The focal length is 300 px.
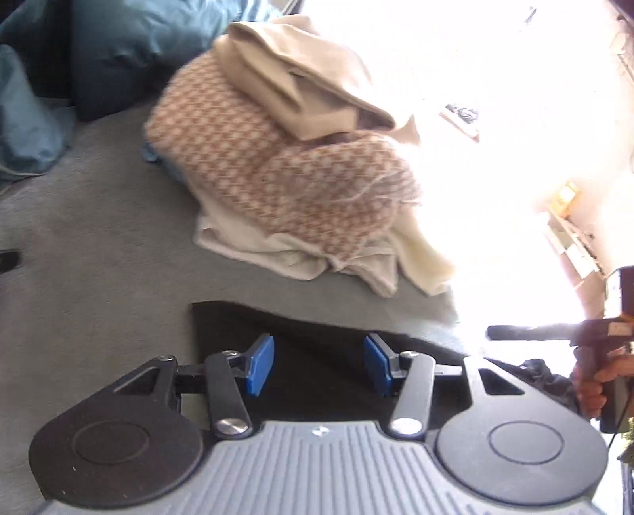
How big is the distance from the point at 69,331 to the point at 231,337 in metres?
0.119

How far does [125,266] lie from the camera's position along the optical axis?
197 millimetres

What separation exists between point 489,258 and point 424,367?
22.47 inches

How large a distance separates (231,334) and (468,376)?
163 millimetres

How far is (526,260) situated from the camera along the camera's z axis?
72.4 cm

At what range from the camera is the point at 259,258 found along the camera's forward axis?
0.272 metres

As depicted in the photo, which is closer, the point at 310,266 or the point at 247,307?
the point at 247,307

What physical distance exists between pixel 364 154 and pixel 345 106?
2.54 inches

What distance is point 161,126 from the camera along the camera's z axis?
8.28 inches

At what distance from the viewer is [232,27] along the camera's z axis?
197 millimetres

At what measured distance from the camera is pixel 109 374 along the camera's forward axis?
14.2 cm

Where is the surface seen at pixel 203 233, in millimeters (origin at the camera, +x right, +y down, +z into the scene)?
(-105, -35, 253)

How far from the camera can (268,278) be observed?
262 mm

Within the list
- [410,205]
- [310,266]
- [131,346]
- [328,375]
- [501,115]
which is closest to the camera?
[131,346]

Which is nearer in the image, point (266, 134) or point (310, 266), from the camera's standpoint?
point (266, 134)

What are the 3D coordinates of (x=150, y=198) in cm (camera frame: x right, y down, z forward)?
(-16.7, -7.3, 25.3)

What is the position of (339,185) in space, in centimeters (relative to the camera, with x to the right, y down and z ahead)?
(1.8, -7.4, 24.6)

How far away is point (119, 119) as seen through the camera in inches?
12.07

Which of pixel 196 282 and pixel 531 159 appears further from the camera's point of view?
pixel 531 159

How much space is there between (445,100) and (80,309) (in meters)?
2.303

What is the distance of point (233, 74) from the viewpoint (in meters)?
0.222

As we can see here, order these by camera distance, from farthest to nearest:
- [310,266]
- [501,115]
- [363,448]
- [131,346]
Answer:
[501,115], [310,266], [131,346], [363,448]

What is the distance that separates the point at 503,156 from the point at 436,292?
1.896m
